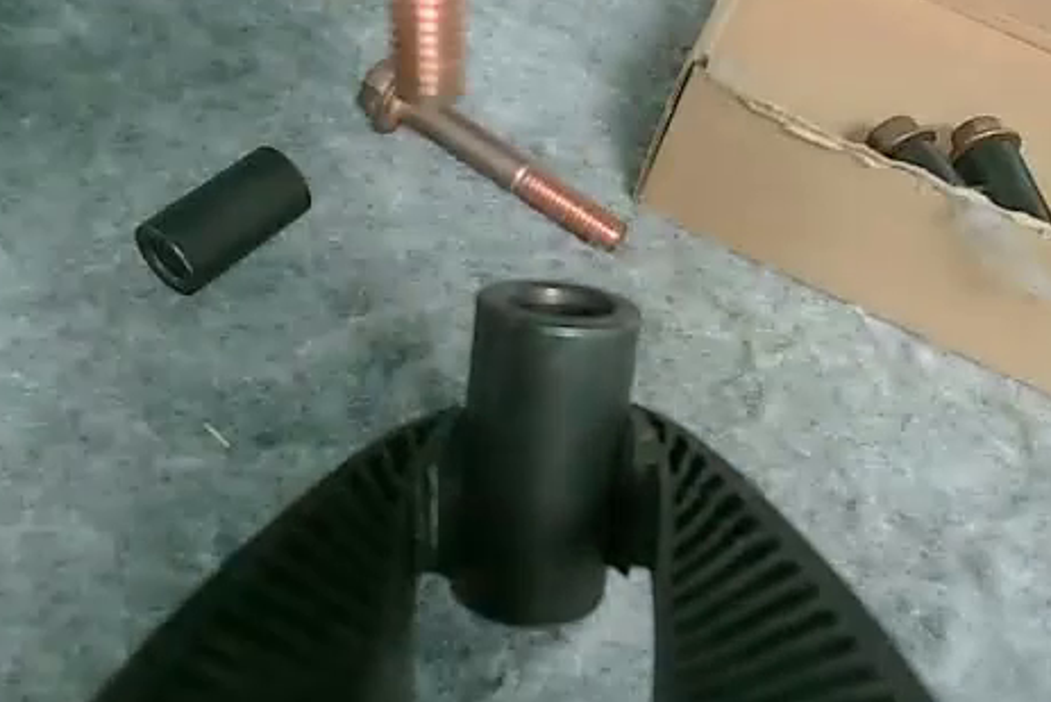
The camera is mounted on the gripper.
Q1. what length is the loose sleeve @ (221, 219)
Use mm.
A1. 37

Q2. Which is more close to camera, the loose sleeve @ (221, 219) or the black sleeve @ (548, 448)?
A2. black sleeve

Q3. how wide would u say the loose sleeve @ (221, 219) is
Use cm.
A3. 1.8

